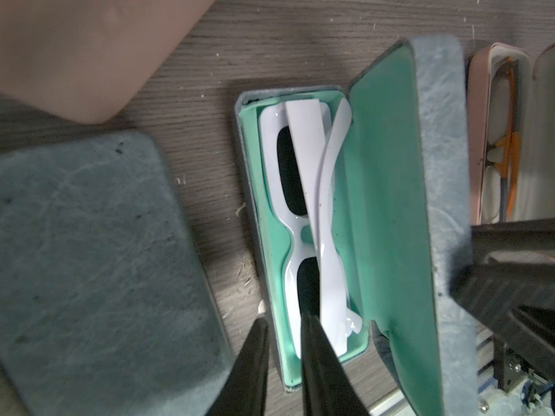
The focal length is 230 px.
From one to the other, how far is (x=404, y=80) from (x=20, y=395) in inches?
6.40

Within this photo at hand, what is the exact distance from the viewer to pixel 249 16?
11.9cm

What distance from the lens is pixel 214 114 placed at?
0.391ft

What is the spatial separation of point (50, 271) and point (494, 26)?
335mm

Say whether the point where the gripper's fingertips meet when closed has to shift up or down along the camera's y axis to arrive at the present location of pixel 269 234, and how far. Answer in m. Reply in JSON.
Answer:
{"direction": "up", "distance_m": 0.036}

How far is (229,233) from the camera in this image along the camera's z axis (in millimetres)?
131

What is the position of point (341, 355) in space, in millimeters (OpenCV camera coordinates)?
(39, 84, 144)

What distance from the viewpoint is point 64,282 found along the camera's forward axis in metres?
0.076

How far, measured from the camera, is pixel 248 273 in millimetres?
138

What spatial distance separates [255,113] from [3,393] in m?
0.123

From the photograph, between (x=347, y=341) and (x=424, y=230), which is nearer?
(x=424, y=230)

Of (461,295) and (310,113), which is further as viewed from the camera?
(310,113)

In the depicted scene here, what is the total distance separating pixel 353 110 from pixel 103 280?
0.123 meters

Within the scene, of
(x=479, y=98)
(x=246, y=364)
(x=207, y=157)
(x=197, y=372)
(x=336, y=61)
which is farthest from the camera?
(x=479, y=98)

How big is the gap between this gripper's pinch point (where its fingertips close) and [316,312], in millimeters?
28

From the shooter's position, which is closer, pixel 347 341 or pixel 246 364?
pixel 246 364

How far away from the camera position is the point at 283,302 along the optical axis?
11.6cm

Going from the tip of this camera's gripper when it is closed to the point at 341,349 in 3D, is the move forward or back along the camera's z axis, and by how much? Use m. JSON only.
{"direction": "forward", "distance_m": 0.036}

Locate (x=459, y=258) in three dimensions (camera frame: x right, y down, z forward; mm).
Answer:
(64, 17, 81)

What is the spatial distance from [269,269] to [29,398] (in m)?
0.088

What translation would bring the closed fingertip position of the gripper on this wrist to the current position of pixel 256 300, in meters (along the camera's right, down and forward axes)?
(-0.014, 0.004, 0.045)

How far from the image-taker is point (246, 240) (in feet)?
0.442

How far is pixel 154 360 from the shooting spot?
0.296ft

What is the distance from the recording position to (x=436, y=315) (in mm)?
85

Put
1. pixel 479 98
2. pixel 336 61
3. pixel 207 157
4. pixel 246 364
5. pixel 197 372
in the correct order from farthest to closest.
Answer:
pixel 479 98, pixel 336 61, pixel 207 157, pixel 197 372, pixel 246 364

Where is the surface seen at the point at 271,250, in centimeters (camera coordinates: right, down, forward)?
(-0.3, 1.9, 11.3)

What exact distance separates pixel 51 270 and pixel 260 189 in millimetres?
76
